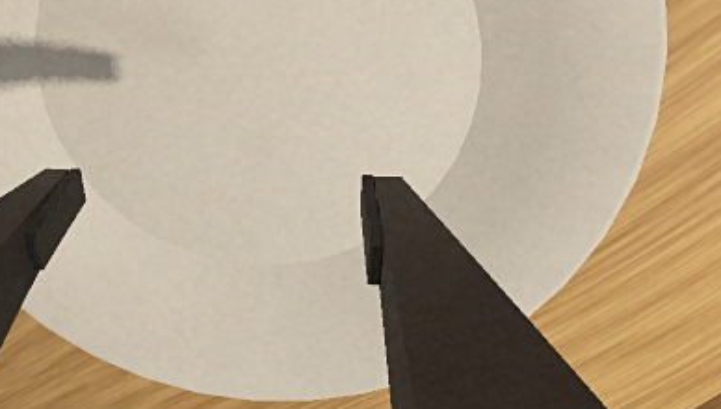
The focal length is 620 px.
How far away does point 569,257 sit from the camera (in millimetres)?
188

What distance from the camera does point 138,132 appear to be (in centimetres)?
18.1

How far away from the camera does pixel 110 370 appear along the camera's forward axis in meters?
0.243

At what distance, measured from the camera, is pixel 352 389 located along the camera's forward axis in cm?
21.6

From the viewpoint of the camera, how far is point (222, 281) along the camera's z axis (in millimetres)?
209

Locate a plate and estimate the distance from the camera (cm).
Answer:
[270,13], 16.3 cm
